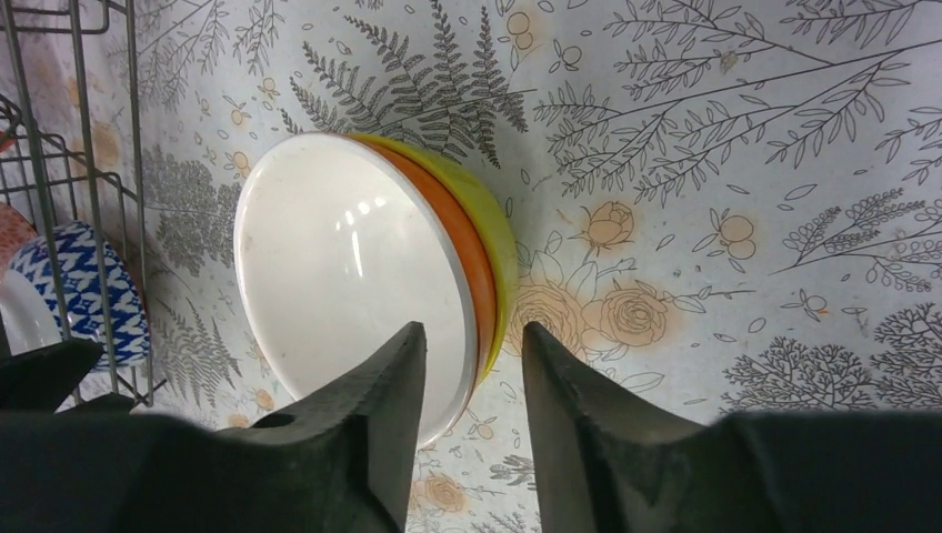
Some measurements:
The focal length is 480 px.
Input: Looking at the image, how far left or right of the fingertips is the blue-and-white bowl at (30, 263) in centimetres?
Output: left 28.8
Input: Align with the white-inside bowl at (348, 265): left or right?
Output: left
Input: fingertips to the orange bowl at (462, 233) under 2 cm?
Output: No.
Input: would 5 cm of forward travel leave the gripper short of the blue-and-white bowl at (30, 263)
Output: Yes.
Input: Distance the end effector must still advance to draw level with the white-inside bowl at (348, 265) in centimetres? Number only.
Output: 6.3
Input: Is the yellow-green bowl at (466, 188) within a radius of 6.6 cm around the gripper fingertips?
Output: Yes.
